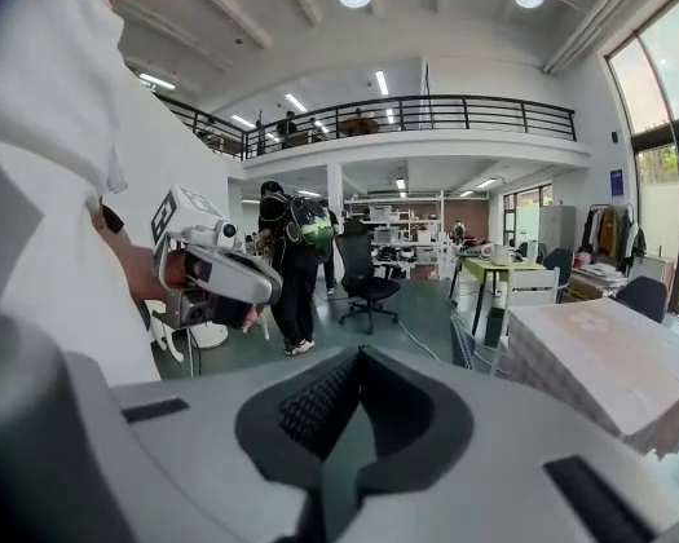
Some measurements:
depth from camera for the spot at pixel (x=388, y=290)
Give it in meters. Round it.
Looks like 2.05 m.

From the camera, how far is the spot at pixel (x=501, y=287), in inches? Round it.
Roughly 106 in.

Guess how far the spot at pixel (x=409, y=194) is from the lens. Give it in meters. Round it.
I'd estimate 5.76 m.

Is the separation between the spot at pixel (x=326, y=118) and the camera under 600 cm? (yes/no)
yes

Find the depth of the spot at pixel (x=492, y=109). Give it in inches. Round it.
Estimated at 94 in.

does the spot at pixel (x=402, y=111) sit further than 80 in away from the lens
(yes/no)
yes

